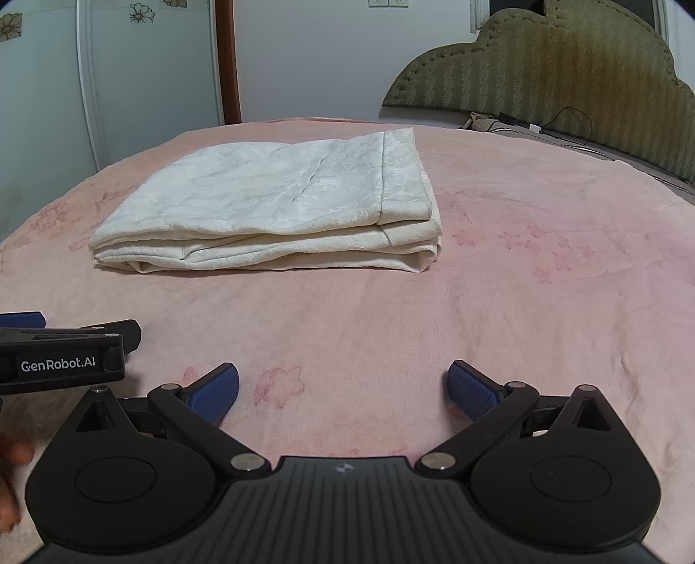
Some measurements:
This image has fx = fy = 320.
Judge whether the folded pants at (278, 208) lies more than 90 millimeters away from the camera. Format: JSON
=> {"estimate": true}
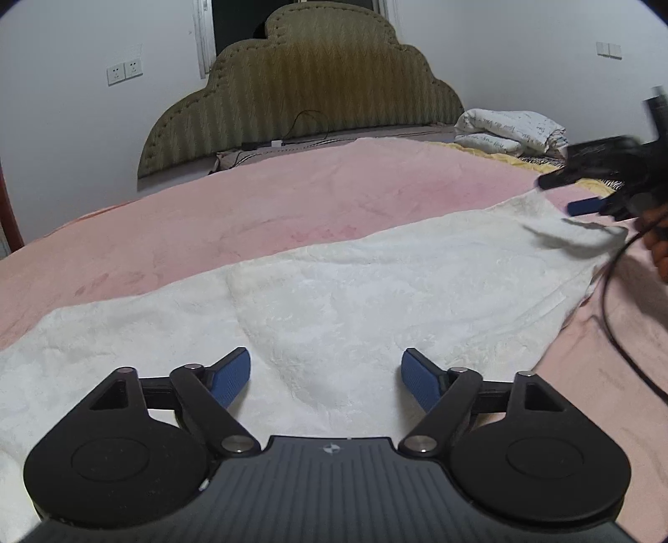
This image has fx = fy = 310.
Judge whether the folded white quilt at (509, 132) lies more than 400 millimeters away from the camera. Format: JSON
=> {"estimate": true}
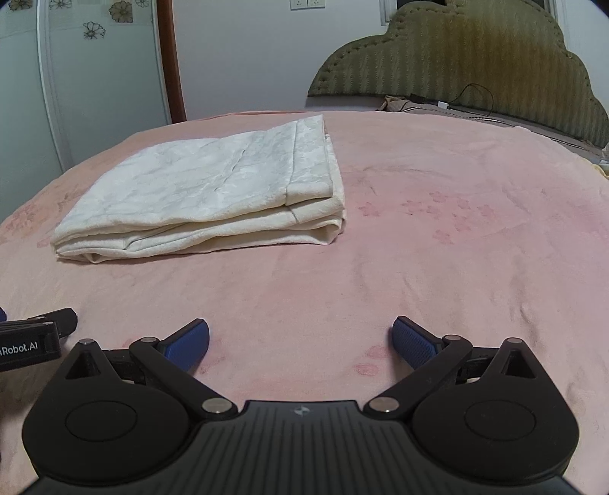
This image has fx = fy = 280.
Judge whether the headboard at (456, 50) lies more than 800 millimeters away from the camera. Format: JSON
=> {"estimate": true}
